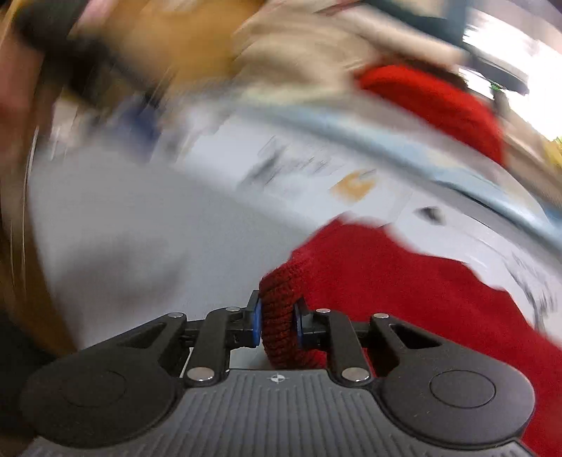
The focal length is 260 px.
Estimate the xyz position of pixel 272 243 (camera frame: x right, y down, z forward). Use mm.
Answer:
(-10, 12, 398)

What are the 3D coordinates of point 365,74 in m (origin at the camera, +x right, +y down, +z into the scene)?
(0.310, -0.578, 0.775)

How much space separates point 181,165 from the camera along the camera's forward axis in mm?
567

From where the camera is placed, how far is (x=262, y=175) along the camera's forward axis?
55.0 centimetres

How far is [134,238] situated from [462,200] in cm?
75.4

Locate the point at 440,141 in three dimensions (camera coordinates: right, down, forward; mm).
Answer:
(525, -306, 696)

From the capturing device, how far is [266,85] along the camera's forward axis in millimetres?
984

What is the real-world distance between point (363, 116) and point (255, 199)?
21.10 inches

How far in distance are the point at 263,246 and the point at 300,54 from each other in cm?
85.1

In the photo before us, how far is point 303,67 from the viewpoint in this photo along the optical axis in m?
0.830

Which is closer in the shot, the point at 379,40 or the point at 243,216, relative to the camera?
the point at 243,216

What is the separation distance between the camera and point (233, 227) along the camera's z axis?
418 millimetres

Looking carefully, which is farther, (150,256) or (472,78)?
(472,78)

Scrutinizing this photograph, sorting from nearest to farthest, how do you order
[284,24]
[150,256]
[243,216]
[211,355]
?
[211,355]
[150,256]
[243,216]
[284,24]

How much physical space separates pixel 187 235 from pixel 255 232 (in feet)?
0.358

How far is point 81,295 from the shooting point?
0.281 meters

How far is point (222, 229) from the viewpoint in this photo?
16.21 inches

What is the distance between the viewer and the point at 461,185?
603 millimetres

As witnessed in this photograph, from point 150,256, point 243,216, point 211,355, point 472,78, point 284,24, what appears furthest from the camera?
point 284,24

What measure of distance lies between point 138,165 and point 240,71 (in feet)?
2.605

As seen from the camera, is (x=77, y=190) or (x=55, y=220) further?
(x=77, y=190)

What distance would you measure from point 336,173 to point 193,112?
2.058 feet

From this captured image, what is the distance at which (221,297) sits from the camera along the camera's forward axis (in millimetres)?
316
